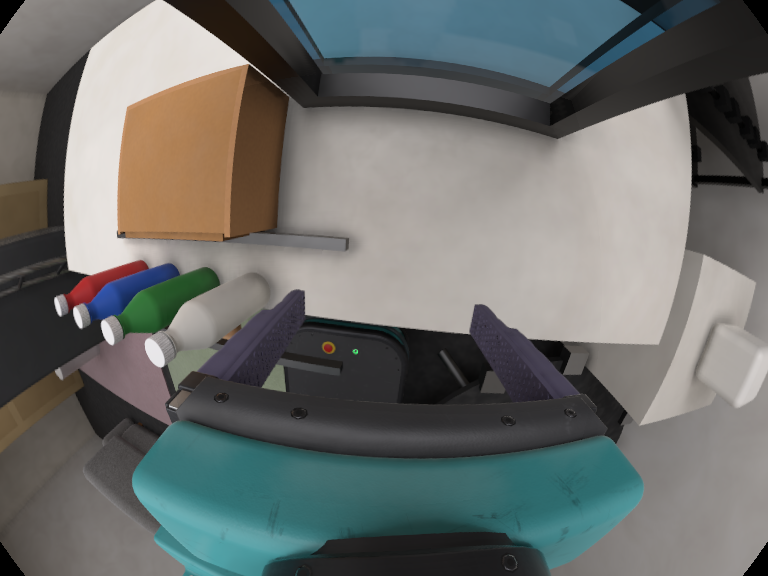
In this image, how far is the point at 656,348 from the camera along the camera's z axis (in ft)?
1.613

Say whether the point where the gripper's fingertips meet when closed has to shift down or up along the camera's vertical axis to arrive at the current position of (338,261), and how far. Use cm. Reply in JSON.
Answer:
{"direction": "up", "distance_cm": 5.6}

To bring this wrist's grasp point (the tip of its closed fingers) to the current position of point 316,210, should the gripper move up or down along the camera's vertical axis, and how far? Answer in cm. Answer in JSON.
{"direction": "up", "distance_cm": 12.6}

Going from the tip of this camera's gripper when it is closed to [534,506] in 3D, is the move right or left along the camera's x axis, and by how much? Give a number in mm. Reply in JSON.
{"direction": "right", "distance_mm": 27}

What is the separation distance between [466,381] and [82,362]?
3.032 m

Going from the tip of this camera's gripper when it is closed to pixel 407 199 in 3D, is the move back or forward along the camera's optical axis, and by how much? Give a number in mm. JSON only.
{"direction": "forward", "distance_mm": 147}

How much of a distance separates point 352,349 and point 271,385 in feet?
2.345

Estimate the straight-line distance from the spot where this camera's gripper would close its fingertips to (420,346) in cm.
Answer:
106.0

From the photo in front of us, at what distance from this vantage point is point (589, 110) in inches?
7.48

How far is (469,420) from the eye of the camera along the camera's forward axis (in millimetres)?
69

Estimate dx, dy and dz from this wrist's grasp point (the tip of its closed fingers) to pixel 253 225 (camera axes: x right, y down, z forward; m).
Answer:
(-0.166, -0.096, 0.104)

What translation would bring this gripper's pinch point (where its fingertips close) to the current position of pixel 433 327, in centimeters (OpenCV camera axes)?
(6.9, 4.0, 19.4)

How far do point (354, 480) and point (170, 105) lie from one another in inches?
16.46

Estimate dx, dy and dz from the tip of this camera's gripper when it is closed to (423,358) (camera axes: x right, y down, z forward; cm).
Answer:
(17.8, 30.7, 103.5)

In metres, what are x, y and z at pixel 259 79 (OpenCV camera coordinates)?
(-0.146, -0.245, 0.238)

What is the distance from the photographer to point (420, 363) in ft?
4.104

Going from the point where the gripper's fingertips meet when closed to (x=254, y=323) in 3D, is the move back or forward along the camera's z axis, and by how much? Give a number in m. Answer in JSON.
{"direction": "back", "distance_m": 0.070}

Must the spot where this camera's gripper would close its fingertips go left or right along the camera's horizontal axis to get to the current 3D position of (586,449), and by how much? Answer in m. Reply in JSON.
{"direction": "right", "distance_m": 0.051}

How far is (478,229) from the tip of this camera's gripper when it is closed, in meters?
0.218

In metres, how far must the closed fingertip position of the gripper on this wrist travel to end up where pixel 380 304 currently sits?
0.191
